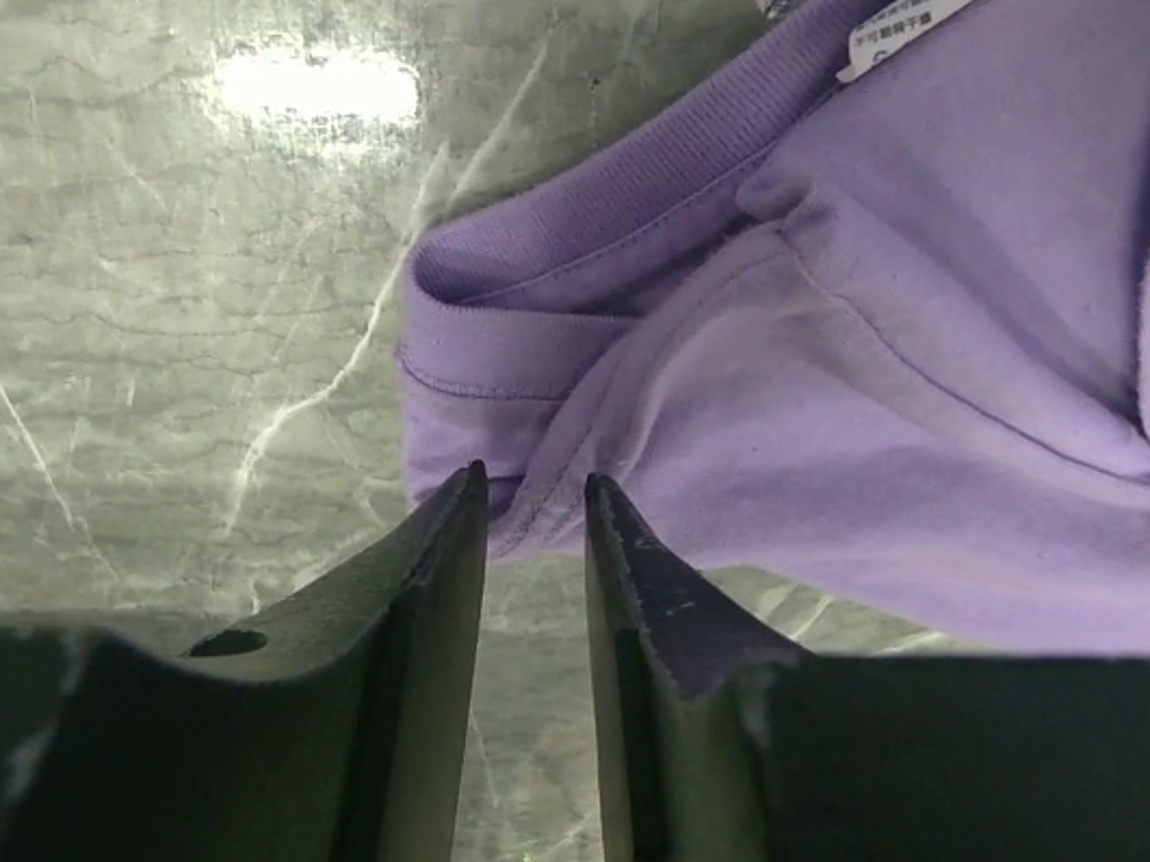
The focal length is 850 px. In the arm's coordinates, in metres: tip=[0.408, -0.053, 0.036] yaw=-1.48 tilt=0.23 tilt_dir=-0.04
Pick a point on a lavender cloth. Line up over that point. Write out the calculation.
Lavender cloth: at (906, 338)
Where the gripper would land: (536, 418)
Gap right in the image: about 0.063 m
Gap up in the image: about 0.024 m
Image right, in the arm's axes = (cos(yaw), sin(yaw)) = (cos(-1.48), sin(-1.48)) = (0.091, -0.996)
Image up, in the arm's axes = (-sin(yaw), cos(yaw)) = (0.996, 0.091)
Move = gap right * image right + gap up * image up = 0.063 * (0.091, -0.996) + 0.024 * (0.996, 0.091) = (0.030, -0.061) m
New position = tip + move = (0.408, -0.053) + (0.030, -0.061) = (0.438, -0.114) m
Length of the move = sqrt(0.030^2 + (-0.061)^2) = 0.068 m
Lined up before moving (within 0.02 m)? 0.068 >= 0.02, so no
